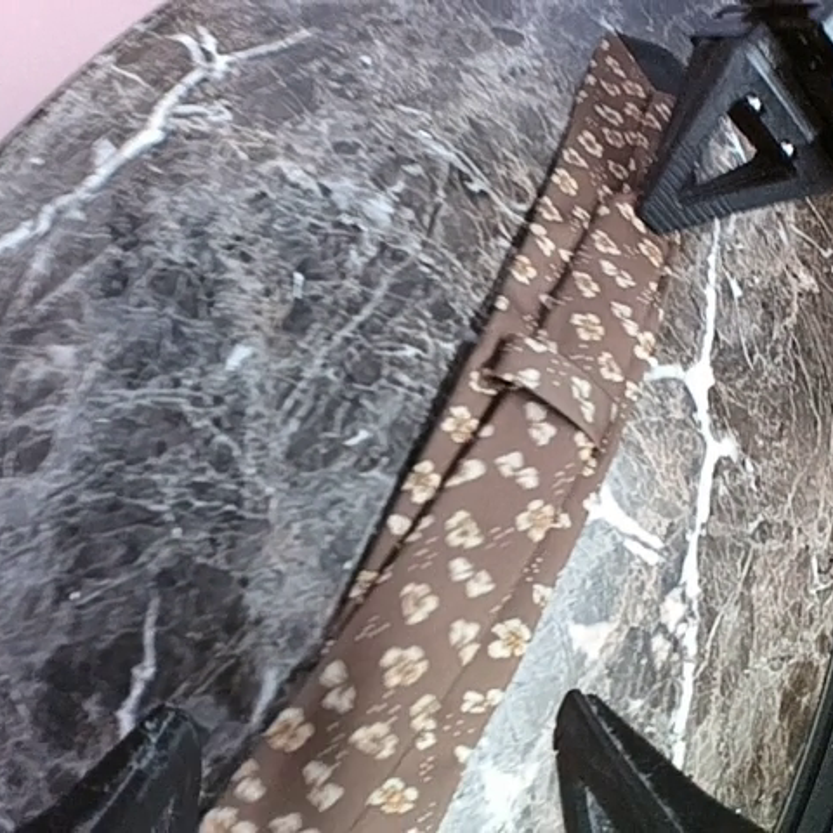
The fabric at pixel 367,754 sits 5.2 centimeters from the gripper's fingertips.
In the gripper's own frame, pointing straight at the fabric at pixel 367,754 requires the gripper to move down.
